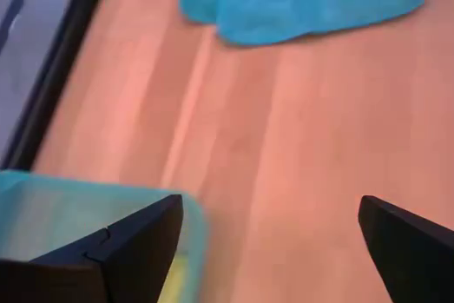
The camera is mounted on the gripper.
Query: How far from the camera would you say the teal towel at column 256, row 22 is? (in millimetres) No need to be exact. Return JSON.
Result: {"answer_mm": 325}
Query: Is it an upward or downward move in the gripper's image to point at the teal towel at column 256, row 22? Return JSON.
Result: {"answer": "up"}
